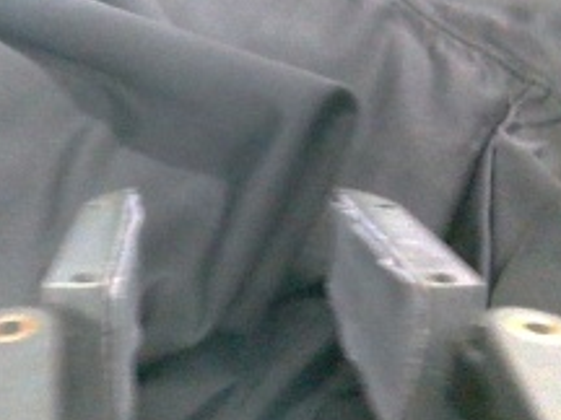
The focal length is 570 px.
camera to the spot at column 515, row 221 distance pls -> 16.5 cm
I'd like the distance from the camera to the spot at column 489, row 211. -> 16.6 cm
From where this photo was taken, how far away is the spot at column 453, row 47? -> 19.8 cm
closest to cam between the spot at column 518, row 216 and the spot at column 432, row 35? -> the spot at column 518, row 216
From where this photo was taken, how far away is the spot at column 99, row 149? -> 15.7 cm
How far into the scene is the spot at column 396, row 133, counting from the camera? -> 17.5 cm
